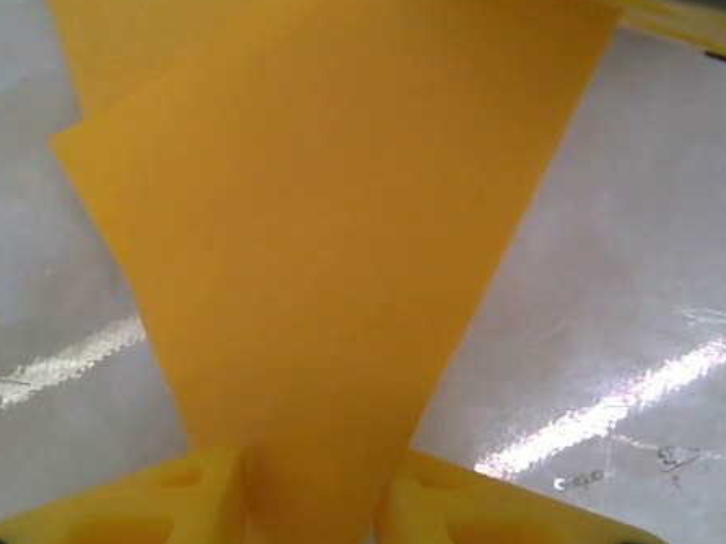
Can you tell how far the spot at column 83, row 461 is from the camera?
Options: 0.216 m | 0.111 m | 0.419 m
0.111 m
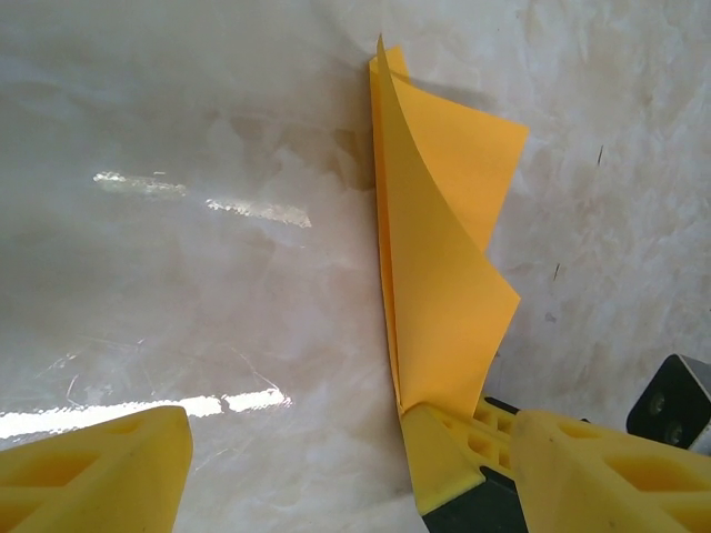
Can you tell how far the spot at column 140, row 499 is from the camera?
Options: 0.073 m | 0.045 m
0.073 m
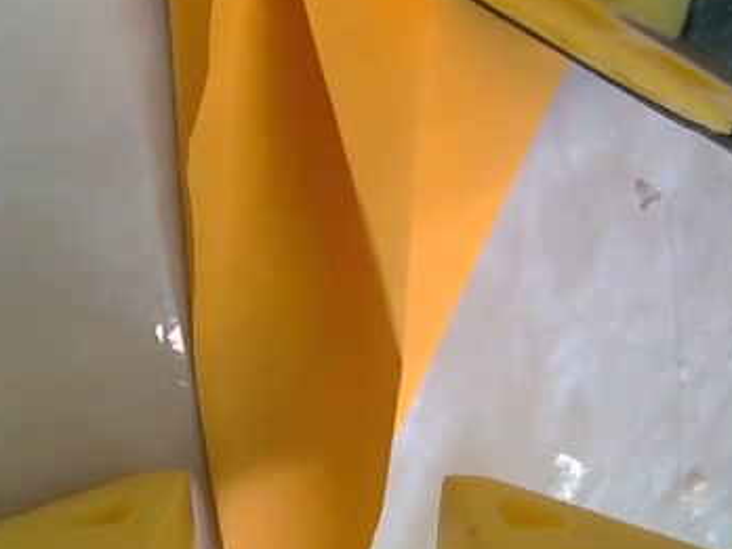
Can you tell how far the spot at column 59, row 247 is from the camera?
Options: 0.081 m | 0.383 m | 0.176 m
0.081 m
